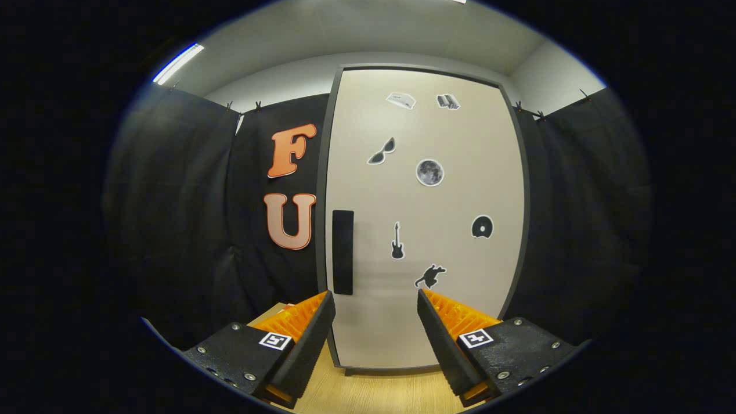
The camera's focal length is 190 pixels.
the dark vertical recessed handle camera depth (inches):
10
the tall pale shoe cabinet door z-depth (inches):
9
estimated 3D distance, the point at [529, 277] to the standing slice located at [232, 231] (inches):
no standing slice visible
